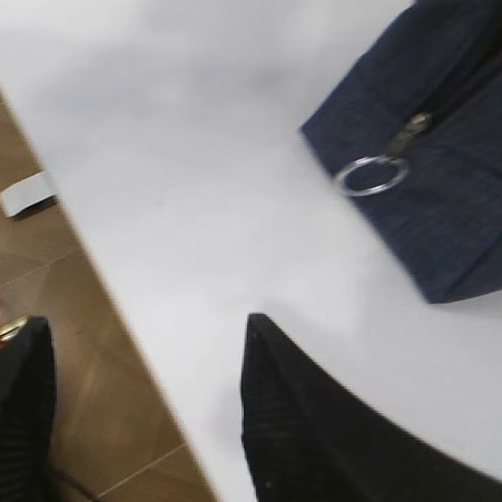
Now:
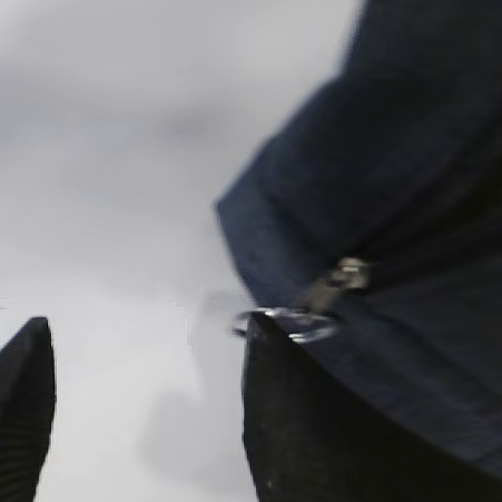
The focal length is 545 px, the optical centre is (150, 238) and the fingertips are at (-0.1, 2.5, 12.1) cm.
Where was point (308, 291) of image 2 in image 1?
[391, 142]
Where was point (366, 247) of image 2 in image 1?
[429, 103]
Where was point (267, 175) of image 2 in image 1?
[365, 73]
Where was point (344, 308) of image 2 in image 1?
[413, 148]
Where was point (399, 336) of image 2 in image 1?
[449, 156]
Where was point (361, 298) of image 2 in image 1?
[425, 136]
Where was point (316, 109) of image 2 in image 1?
[399, 25]
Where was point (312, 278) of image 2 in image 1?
[392, 136]
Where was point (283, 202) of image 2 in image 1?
[377, 89]
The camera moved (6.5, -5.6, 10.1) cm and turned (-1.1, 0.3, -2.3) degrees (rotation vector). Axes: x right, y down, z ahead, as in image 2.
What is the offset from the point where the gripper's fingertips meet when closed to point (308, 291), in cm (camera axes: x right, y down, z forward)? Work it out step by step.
Match in image 1: (391, 142)
Lens distortion: small
Without the rotation = (391, 142) rotated by (1.1, -0.3, 2.3) degrees = (392, 141)
Shift in y = 141 - 291 = -150 px
Pixels from centre = 141 - 238 = -97 px
Depth = (focal length · move down - pixels from centre · move ahead) / shift = (545 · (-5.6) - (-97) · 10.1) / (-150) = (-3052 - (-979.7)) / (-150) = -2072.3 / (-150) = 13.8 cm
Right of the camera = (x - centre x) · depth / focal length = (308 - 150) · 13.8 / 545 = 4.0 cm
Down from the camera = (y - centre y) · depth / focal length = (291 - 238) · 13.8 / 545 = 1.3 cm
From the fingertips = (right, down, depth) - fingertips = (4.0, 1.3, 13.8) - (-0.1, 2.5, 12.1) = (4.1, -1.2, 1.7) cm
Would the fingertips close on that exact spot? no
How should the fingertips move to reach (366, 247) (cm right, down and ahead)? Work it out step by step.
Match in image 1: (429, 103)
Lens distortion: small
Without the rotation = (429, 103) rotated by (1.1, -0.3, 2.3) degrees = (432, 104)
Shift in y = 104 - 247 = -143 px
Pixels from centre = 104 - 238 = -134 px
Depth = (focal length · move down - pixels from centre · move ahead) / shift = (545 · (-5.6) - (-134) · 10.1) / (-143) = (-3052 - (-1353.4)) / (-143) = -1698.6 / (-143) = 11.9 cm
Right of the camera = (x - centre x) · depth / focal length = (366 - 150) · 11.9 / 545 = 4.7 cm
Down from the camera = (y - centre y) · depth / focal length = (247 - 238) · 11.9 / 545 = 0.2 cm
From the fingertips = (right, down, depth) - fingertips = (4.7, 0.2, 11.9) - (-0.1, 2.5, 12.1) = (4.8, -2.3, -0.2) cm
Would the fingertips close on that exact spot? no
